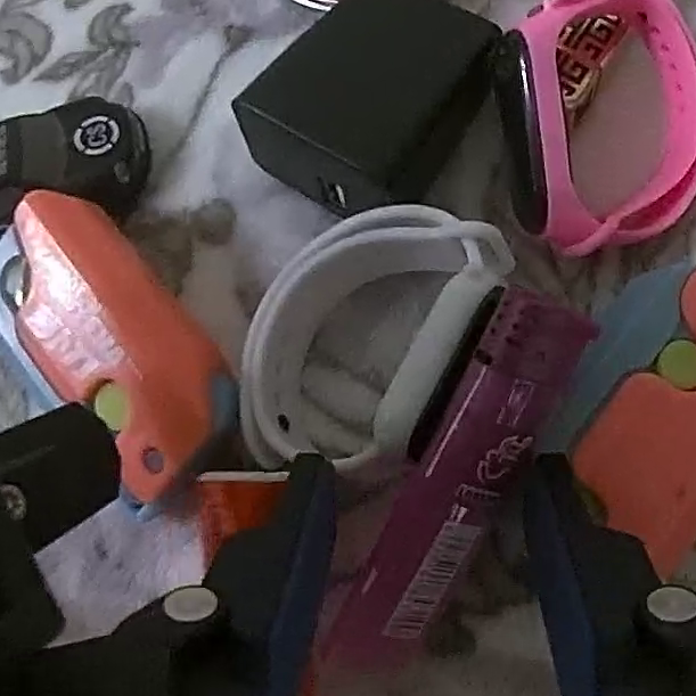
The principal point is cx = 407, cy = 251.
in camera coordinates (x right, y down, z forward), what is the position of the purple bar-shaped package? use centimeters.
(0.7, 3.0, 11.5)
